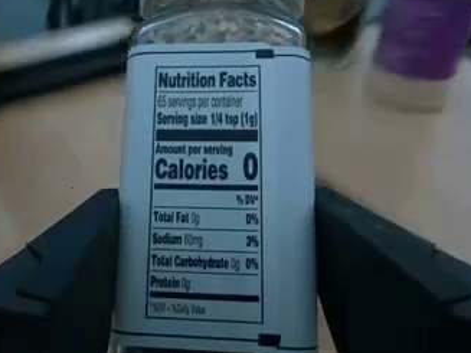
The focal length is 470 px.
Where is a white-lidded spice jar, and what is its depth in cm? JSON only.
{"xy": [215, 311], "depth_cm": 8.8}
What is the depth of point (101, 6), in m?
2.64
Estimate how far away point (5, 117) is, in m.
0.54
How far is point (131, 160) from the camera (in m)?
0.10
